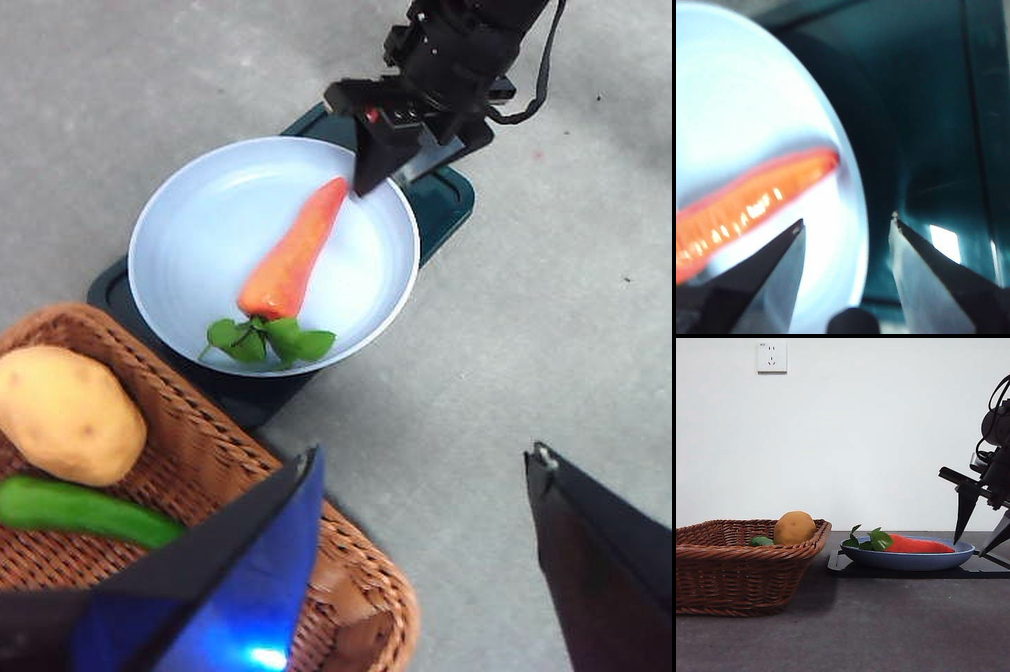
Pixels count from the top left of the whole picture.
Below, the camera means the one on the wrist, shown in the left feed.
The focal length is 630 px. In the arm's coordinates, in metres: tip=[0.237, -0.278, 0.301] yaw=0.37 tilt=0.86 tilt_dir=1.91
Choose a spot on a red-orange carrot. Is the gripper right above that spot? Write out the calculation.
Red-orange carrot: at (293, 253)
Going straight down, the gripper lands at: (414, 615)
Error right in the picture ≈ -0.085 m
Error up in the picture ≈ 0.230 m
Picture right, in the arm's axes = (cos(yaw), sin(yaw)) = (cos(0.37), sin(0.37)) = (0.932, 0.362)
Picture up, in the arm's axes = (-sin(yaw), cos(yaw)) = (-0.362, 0.932)
Move = error right · picture right + error up · picture up = -0.085 · (0.932, 0.362) + 0.230 · (-0.362, 0.932) = (-0.162, 0.184) m
Target = tip + move = (0.237, -0.278) + (-0.162, 0.184) = (0.075, -0.094) m
Length of the move = √((-0.162)² + 0.184²) = 0.245 m
Lined up (within 0.02 m)? 0.245 ≥ 0.02, so no
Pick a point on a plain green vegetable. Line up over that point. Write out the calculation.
Plain green vegetable: at (80, 509)
Going straight down, the gripper lands at: (414, 615)
Error right in the picture ≈ -0.185 m
Error up in the picture ≈ 0.056 m
Picture right, in the arm's axes = (cos(yaw), sin(yaw)) = (cos(0.37), sin(0.37)) = (0.932, 0.362)
Picture up, in the arm's axes = (-sin(yaw), cos(yaw)) = (-0.362, 0.932)
Move = error right · picture right + error up · picture up = -0.185 · (0.932, 0.362) + 0.056 · (-0.362, 0.932) = (-0.193, -0.015) m
Target = tip + move = (0.237, -0.278) + (-0.193, -0.015) = (0.044, -0.293) m
Length of the move = √((-0.193)² + (-0.015)²) = 0.194 m
Lined up before moving (within 0.02 m)? 0.194 ≥ 0.02, so no
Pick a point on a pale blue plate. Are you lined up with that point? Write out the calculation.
Pale blue plate: at (194, 225)
Going straight down, the gripper lands at: (414, 615)
Error right in the picture ≈ -0.168 m
Error up in the picture ≈ 0.274 m
Picture right, in the arm's axes = (cos(yaw), sin(yaw)) = (cos(0.37), sin(0.37)) = (0.932, 0.362)
Picture up, in the arm's axes = (-sin(yaw), cos(yaw)) = (-0.362, 0.932)
Move = error right · picture right + error up · picture up = -0.168 · (0.932, 0.362) + 0.274 · (-0.362, 0.932) = (-0.256, 0.195) m
Target = tip + move = (0.237, -0.278) + (-0.256, 0.195) = (-0.019, -0.083) m
Length of the move = √((-0.256)² + 0.195²) = 0.322 m
Lined up (within 0.02 m)? 0.322 ≥ 0.02, so no
